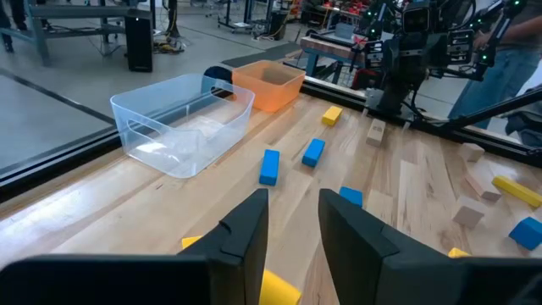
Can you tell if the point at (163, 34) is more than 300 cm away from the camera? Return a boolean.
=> True
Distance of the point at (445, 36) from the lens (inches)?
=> Somewhere near 18.8 in.
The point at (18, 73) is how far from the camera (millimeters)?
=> Roughly 2594 mm from the viewpoint.
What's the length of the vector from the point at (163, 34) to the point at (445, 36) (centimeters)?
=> It comes to 451.9 cm.
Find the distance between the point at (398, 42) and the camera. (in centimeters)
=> It's about 51.9 cm away.
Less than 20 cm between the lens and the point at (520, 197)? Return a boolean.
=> False
